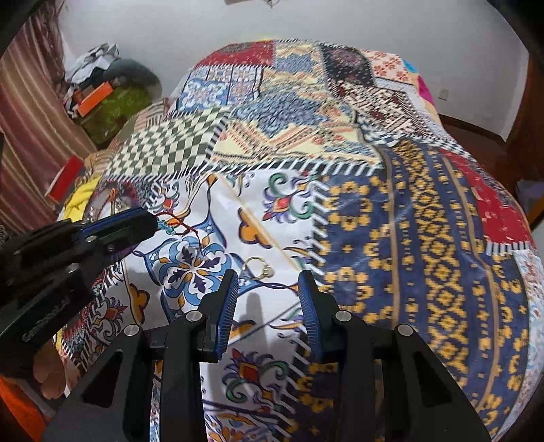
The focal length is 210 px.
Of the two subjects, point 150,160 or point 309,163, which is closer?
point 309,163

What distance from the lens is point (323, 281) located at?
6.01 inches

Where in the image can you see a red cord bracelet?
(173, 227)

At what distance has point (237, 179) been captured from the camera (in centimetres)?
18.3

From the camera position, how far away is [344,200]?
16.1 cm

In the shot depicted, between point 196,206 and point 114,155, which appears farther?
point 114,155

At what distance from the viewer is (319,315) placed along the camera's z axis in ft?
0.264

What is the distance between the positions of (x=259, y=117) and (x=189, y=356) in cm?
24.2

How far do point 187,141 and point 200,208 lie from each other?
94 mm

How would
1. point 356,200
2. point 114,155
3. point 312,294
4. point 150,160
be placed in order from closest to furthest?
point 312,294 < point 356,200 < point 150,160 < point 114,155

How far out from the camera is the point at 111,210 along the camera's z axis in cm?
18.9

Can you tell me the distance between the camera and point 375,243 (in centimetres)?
15.3

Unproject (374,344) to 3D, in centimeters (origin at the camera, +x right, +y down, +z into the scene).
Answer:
(4.1, 4.5, 6.2)

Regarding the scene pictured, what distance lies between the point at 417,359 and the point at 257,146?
0.708 feet

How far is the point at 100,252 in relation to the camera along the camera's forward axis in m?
0.084

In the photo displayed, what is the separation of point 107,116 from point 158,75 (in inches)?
19.63

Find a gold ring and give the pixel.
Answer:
[259, 268]

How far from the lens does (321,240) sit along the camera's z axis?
16.1 centimetres

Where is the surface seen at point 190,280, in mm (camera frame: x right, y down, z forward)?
(-62, 46, 163)
